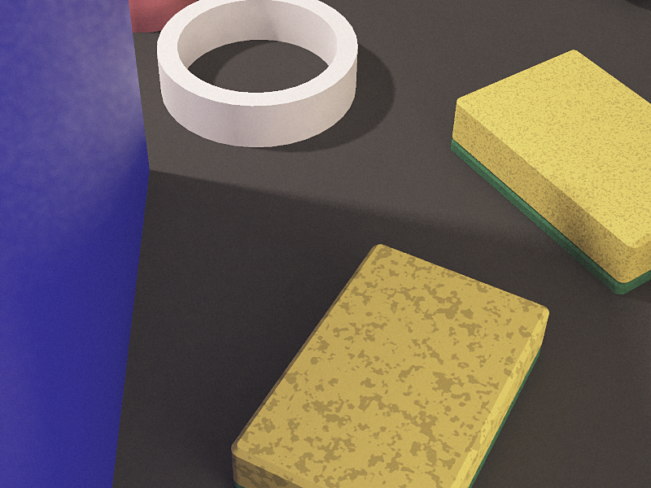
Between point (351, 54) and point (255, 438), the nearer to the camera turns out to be point (255, 438).
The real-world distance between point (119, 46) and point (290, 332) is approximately 12.7 centimetres.
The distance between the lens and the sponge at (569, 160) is 46.6 centimetres.
